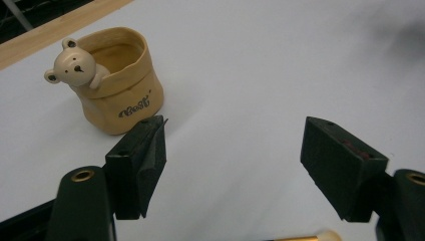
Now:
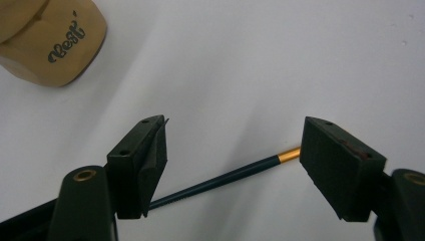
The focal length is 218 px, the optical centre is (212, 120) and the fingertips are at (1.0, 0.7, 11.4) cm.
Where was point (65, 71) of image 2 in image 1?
[123, 126]
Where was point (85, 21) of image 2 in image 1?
[153, 97]
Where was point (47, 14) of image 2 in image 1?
[135, 88]
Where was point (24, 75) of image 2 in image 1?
[95, 120]
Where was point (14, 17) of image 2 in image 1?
[117, 85]
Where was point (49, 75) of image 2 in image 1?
[112, 125]
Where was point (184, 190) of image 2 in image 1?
out of view
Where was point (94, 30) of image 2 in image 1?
[155, 104]
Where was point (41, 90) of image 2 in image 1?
[97, 134]
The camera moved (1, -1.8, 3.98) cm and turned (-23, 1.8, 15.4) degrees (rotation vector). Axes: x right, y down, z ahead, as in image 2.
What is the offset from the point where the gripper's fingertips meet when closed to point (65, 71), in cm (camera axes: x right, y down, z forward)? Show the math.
Match in image 1: (123, 126)
Lens distortion: small
Corrected for the turn = (123, 126) rotated by (23, -1.8, -15.4) degrees = (103, 62)
Disparity in x = 103 − 65 = 38 px
Pixels from centre = 103 − 212 = -109 px
Depth = (focal length × move right − pixels from centre × move ahead) ÷ disparity = (218 × 1 − (-109) × 3.98) ÷ 38 = (218 − (-433.82)) ÷ 38 = 651.82 ÷ 38 = 17.2 cm
Right of the camera = (x − centre x) × depth ÷ focal length = (65 − 212) × 17.2 ÷ 218 = -11.6 cm
Down from the camera = (y − centre y) × depth ÷ focal length = (71 − 120) × 17.2 ÷ 218 = -3.9 cm
Offset = (right, down, depth) − fingertips = (-11.6, -3.9, 17.2) − (1.0, 0.7, 11.4) = (-12.6, -4.6, 5.8) cm
Would closing now pinch that exact spot? no
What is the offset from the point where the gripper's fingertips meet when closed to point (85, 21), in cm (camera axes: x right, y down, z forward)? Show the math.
Match in image 1: (153, 97)
Lens distortion: small
Corrected for the turn = (153, 97) rotated by (23, -1.8, -15.4) degrees = (121, 21)
Disparity in x = 121 − 85 = 36 px
Pixels from centre = 121 − 212 = -91 px
Depth = (focal length × move right − pixels from centre × move ahead) ÷ disparity = (218 × 1 − (-91) × 3.98) ÷ 36 = (218 − (-362.18)) ÷ 36 = 580.18 ÷ 36 = 16.1 cm
Right of the camera = (x − centre x) × depth ÷ focal length = (85 − 212) × 16.1 ÷ 218 = -9.4 cm
Down from the camera = (y − centre y) × depth ÷ focal length = (21 − 120) × 16.1 ÷ 218 = -7.3 cm
Offset = (right, down, depth) − fingertips = (-9.4, -7.3, 16.1) − (1.0, 0.7, 11.4) = (-10.4, -8.0, 4.7) cm
Would closing now pinch that exact spot? no
